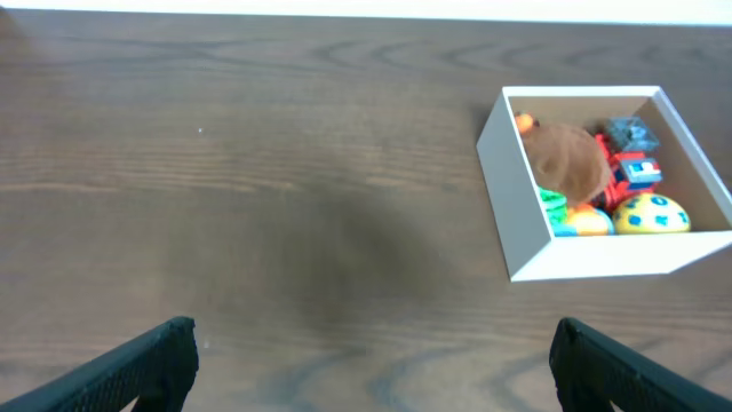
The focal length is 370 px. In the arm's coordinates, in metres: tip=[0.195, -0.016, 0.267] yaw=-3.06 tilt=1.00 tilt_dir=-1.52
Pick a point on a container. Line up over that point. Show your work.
Container: at (510, 196)
Where the gripper would land: (350, 403)
Gap right in the picture ≈ 0.161 m
Gap up in the picture ≈ 0.193 m
Picture right, in the arm's axes = (cos(yaw), sin(yaw)) = (cos(-3.06), sin(-3.06)) = (-0.997, -0.082)
Picture up, in the arm's axes = (-sin(yaw), cos(yaw)) = (0.082, -0.997)
Move = gap right × picture right + gap up × picture up = 0.161 × (-0.997, -0.082) + 0.193 × (0.082, -0.997) = (-0.145, -0.206) m
Goal = tip + move = (0.195, -0.016) + (-0.145, -0.206) = (0.050, -0.222) m
Distance to move = √((-0.145)² + (-0.206)²) = 0.252 m
Lined up before moving (within 0.02 m)? 0.252 ≥ 0.02, so no
